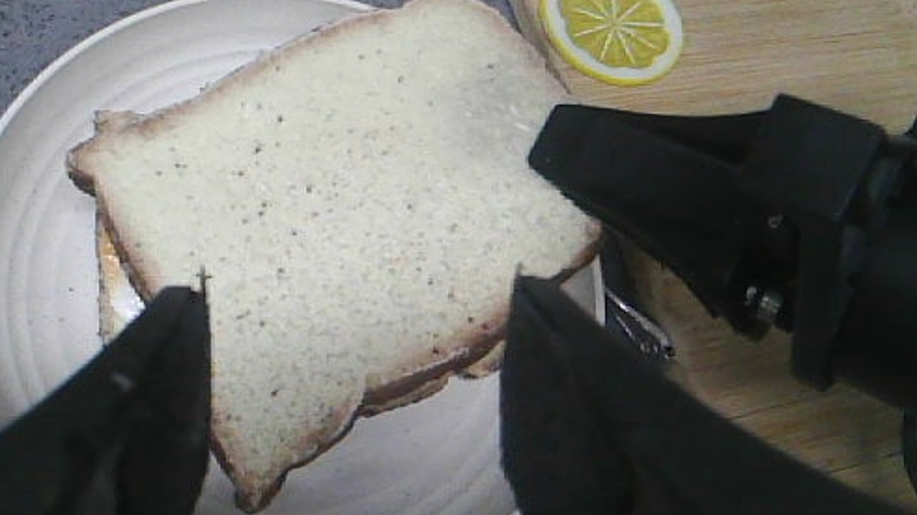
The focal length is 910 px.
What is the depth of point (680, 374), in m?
0.301
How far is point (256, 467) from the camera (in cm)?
21.9
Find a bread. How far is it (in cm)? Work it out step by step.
Pixel: (355, 196)
Opposite edges: (277, 51), (443, 379)
Span in pixels = √((443 - 277)² + (379 - 51)²) = 368 px
Physical span ≈ 10.5 cm
Depth = focal length · physical span / span in pixels = 910 · 10.5 / 368 = 26.0 cm
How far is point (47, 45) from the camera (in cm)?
32.8
